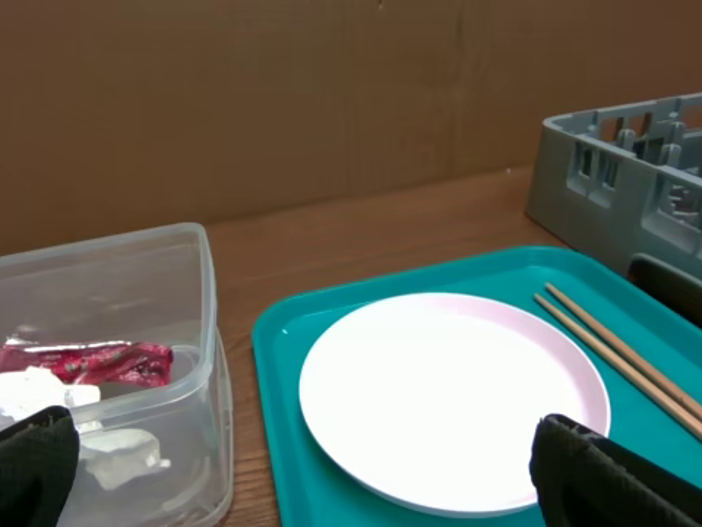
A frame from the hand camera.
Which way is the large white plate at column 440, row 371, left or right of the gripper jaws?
right

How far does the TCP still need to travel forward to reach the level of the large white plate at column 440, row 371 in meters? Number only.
0.195

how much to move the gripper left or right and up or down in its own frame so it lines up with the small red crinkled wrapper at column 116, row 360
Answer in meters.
left by 0.132, down by 0.132

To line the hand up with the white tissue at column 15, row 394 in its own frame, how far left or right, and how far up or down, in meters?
left by 0.176, down by 0.124

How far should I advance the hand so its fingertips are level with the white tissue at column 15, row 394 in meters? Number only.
0.150

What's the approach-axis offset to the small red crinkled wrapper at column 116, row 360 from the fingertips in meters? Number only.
0.195

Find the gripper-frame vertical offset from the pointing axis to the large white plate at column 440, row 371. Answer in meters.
down by 0.140

